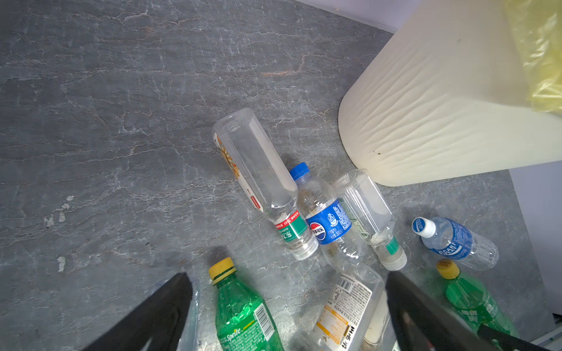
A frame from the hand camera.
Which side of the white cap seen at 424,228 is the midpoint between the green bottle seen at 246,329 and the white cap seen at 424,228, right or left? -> left
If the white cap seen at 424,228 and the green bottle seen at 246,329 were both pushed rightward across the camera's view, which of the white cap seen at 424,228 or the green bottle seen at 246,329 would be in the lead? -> the white cap
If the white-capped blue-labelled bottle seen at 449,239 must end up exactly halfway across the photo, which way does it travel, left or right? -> left
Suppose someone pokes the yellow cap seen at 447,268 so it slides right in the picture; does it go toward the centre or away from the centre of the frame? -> away from the centre
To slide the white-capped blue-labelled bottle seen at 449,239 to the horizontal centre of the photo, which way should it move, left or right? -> left
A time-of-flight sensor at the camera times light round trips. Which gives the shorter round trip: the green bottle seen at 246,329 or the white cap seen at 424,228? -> the green bottle
